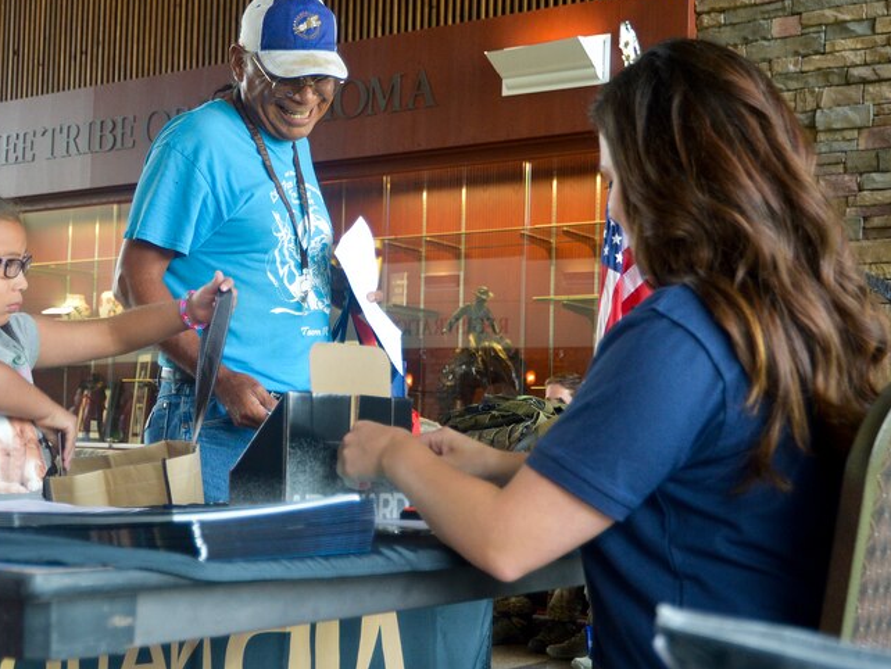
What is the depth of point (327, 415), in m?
1.74
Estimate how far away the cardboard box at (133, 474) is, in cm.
168.1
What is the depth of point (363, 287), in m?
2.21
